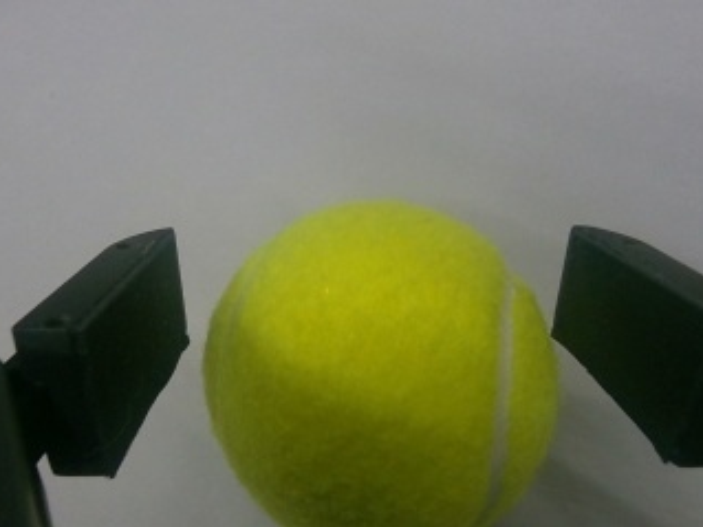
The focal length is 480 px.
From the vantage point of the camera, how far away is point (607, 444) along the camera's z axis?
11.4 cm

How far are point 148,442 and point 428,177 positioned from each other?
0.372ft

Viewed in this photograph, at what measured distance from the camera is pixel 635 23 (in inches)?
6.29

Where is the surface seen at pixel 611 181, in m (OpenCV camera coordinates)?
(0.075, -0.024, 0.140)

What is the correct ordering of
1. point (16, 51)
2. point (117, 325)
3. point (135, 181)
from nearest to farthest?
point (117, 325), point (135, 181), point (16, 51)

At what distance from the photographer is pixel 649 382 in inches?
3.07

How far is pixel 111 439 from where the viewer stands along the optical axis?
7.1cm

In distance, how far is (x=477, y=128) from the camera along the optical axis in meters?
0.155

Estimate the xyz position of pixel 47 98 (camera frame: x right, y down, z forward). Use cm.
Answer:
(-13.1, -7.1, 20.1)

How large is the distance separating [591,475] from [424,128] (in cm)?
10.9

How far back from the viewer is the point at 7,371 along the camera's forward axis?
0.066m

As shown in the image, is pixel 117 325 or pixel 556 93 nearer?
pixel 117 325

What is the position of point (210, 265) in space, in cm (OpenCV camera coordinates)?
(-4.5, 0.1, 15.2)

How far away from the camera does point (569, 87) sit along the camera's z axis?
155 mm

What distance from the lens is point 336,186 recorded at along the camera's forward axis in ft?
0.511

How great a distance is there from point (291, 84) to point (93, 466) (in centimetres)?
14.6

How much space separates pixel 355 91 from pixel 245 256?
71mm

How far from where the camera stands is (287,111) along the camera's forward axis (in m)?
0.172

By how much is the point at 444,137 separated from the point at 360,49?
5.2 centimetres

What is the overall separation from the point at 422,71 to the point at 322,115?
3.8cm

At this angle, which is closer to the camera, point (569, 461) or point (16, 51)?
point (569, 461)

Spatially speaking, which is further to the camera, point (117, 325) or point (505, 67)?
point (505, 67)

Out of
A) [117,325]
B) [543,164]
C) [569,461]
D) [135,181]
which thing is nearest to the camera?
[117,325]
